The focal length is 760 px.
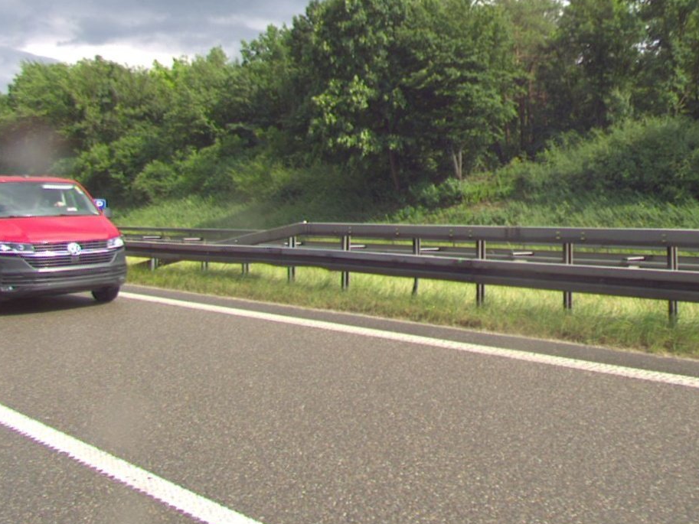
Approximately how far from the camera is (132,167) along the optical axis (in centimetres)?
7535

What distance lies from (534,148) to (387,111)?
1107 cm

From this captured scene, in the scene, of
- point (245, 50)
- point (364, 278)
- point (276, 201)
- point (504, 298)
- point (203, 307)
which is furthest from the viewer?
point (245, 50)

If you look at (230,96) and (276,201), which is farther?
(230,96)

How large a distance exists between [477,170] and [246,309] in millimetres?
37855

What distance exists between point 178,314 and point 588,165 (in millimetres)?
30740

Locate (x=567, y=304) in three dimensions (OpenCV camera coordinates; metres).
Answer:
(2.56, 0.49, 8.78)

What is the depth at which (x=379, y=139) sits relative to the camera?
4641 cm

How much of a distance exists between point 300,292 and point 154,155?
218 feet

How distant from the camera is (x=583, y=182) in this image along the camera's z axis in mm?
37416

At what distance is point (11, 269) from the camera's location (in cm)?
1197

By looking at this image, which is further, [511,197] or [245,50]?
[245,50]

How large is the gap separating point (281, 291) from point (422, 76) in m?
31.9

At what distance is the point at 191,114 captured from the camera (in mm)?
72184

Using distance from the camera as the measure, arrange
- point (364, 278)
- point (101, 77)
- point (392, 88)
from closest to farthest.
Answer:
point (364, 278) < point (392, 88) < point (101, 77)

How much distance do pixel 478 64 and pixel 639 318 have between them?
36.1 m

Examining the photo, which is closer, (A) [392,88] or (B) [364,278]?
(B) [364,278]

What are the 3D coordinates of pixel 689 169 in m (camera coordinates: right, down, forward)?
(15.46, -4.04, 32.99)

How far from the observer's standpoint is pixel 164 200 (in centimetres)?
6957

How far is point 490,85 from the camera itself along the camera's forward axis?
4562 cm

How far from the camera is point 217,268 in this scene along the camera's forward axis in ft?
47.4

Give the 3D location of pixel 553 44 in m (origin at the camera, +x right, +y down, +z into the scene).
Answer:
(13.98, -14.54, 50.42)

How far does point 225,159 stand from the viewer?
73364 millimetres
